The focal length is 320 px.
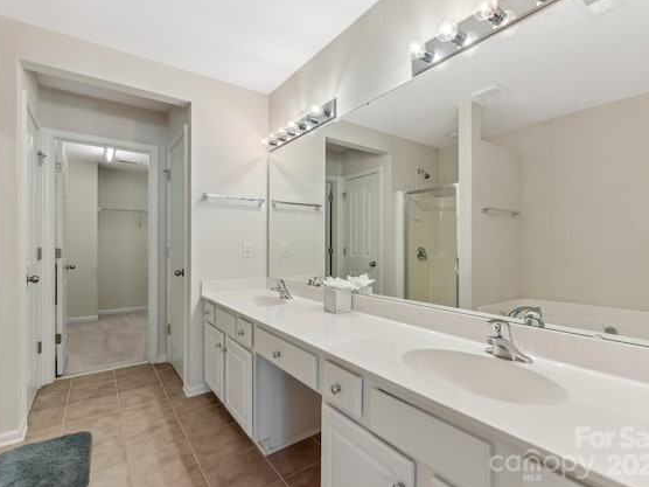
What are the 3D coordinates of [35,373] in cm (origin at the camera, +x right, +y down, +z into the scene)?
(-214, 96, 235)

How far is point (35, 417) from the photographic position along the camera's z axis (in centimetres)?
209

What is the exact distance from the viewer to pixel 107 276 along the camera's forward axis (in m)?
5.14

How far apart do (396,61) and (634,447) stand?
1656 millimetres

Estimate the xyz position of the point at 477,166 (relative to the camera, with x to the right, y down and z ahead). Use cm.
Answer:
(61, -31, 128)

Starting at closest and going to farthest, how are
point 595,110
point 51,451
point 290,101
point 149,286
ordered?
point 595,110, point 51,451, point 290,101, point 149,286

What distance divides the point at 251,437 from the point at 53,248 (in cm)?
229

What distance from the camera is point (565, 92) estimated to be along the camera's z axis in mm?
1047

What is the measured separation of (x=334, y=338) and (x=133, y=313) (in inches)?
200

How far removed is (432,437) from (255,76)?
2557 mm

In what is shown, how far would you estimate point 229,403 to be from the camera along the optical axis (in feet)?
6.37

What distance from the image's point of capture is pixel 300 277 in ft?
7.63

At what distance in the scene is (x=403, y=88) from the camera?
157cm

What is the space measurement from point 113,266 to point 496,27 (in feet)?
19.2

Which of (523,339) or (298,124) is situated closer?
(523,339)

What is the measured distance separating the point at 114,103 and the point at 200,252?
5.59ft

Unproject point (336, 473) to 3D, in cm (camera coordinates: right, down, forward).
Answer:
(4, 77, 106)

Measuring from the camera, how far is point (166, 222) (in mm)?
3097

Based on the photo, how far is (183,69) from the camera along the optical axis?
7.83 ft

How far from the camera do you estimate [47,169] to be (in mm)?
2603

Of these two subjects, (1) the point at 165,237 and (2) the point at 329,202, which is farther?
(1) the point at 165,237

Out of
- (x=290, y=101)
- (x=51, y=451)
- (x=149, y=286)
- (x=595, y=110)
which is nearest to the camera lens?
(x=595, y=110)

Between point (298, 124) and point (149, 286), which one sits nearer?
point (298, 124)
